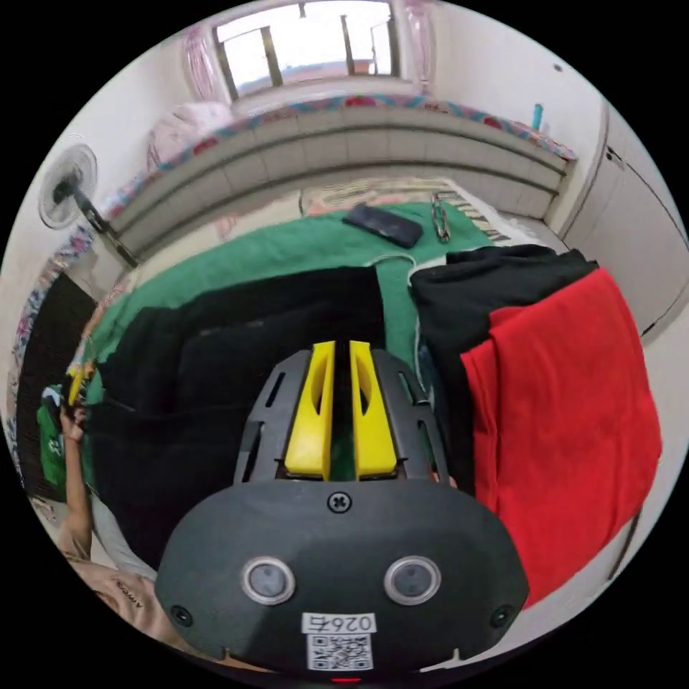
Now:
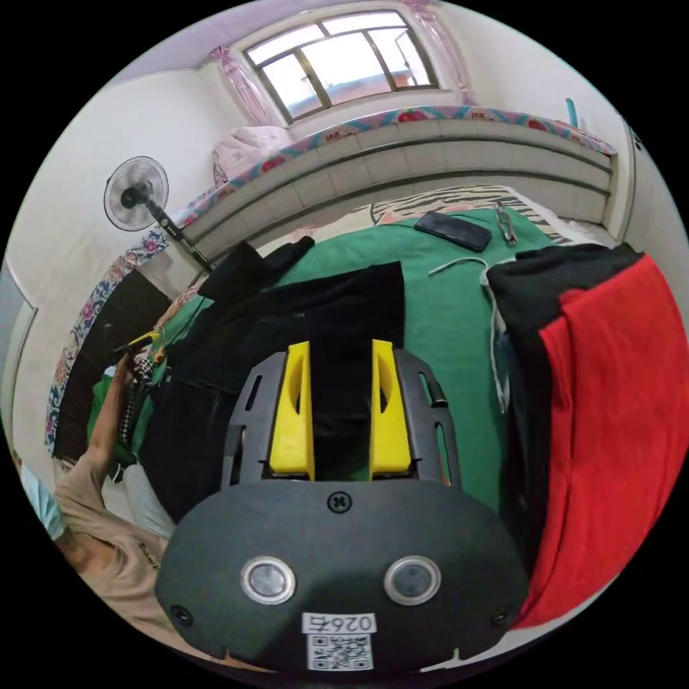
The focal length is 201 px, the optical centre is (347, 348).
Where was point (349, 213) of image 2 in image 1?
[276, 201]
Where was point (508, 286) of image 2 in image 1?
[432, 297]
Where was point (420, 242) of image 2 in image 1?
[347, 236]
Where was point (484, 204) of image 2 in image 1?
[420, 197]
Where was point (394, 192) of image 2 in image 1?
[329, 179]
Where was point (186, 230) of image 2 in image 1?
[113, 221]
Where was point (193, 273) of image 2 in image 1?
[118, 270]
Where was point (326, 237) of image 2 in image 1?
[249, 228]
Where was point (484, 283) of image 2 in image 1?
[410, 286]
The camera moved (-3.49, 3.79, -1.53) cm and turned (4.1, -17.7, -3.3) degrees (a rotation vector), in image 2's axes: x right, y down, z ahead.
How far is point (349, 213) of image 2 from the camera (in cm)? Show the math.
Match in image 1: (276, 201)
Lens distortion: too large to triangulate
Depth ≈ 71.0 cm
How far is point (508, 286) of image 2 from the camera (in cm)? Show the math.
Match in image 1: (432, 297)
Lens distortion: too large to triangulate
Depth ≈ 19.1 cm
